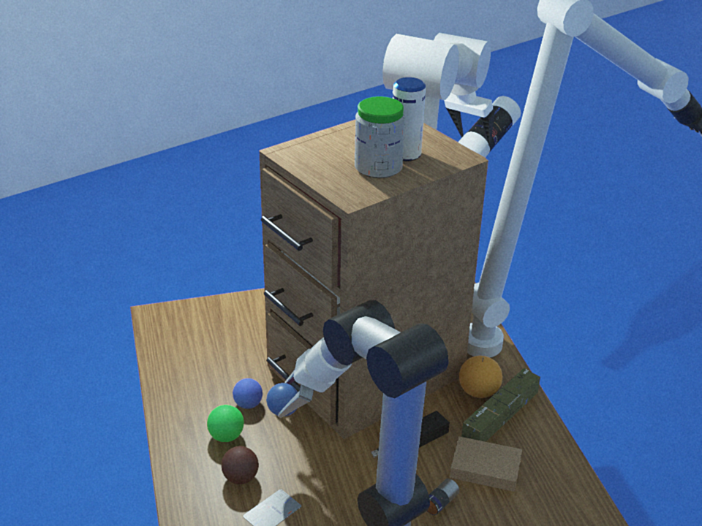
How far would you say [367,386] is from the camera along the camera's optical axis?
175.8 cm

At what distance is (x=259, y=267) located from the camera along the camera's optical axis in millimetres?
3401

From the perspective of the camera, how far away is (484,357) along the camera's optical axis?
1.87 m

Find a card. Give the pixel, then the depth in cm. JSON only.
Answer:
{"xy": [273, 510], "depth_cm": 164.8}

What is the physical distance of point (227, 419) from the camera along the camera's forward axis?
5.710 feet

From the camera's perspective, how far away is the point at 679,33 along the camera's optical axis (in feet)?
17.38

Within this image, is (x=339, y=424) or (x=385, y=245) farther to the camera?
(x=339, y=424)

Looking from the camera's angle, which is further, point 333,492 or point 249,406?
point 249,406

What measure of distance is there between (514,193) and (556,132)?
2.60 metres

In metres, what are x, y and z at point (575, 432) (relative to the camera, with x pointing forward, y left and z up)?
(2.755, -0.634, -0.479)

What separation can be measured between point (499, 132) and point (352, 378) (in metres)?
0.98

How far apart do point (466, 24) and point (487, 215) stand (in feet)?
4.93

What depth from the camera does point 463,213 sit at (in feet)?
5.56

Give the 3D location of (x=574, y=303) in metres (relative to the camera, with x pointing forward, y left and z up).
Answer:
(3.259, -0.745, -0.135)

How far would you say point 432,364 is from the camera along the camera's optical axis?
1299 millimetres

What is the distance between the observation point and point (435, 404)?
1872mm

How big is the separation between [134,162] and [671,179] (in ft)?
7.17

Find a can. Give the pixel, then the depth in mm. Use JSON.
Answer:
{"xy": [412, 114], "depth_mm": 1606}

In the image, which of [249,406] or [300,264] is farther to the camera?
[249,406]
